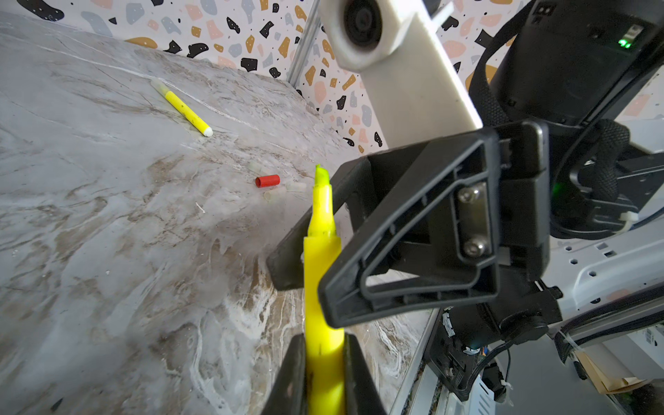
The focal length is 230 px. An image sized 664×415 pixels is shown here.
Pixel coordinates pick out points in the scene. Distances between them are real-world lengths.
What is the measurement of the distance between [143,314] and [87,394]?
54mm

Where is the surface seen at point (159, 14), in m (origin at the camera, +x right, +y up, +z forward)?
(-0.349, 0.395, 0.483)

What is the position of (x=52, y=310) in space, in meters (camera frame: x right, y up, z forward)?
(-0.204, -0.063, 0.172)

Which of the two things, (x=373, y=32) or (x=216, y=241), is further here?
(x=216, y=241)

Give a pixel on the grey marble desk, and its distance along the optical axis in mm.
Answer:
(125, 251), 221 mm

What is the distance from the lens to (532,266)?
103 mm

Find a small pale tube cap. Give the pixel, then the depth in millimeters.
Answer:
[295, 187], 419 millimeters

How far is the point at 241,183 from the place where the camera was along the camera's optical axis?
1.175ft

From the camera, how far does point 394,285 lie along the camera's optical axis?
0.285 feet

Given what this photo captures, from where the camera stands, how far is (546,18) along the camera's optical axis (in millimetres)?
124

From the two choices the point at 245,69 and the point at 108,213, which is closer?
the point at 108,213

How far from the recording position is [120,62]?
1.291ft

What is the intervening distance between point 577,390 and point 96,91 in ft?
3.212

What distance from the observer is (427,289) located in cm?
8.9

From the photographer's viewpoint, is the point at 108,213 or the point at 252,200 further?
the point at 252,200

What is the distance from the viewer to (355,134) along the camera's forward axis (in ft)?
2.457

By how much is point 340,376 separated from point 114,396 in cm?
19.1

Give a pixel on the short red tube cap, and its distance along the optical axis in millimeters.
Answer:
(267, 181), 373 millimeters

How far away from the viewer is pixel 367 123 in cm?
72.0

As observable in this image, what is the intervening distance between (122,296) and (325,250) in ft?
0.694
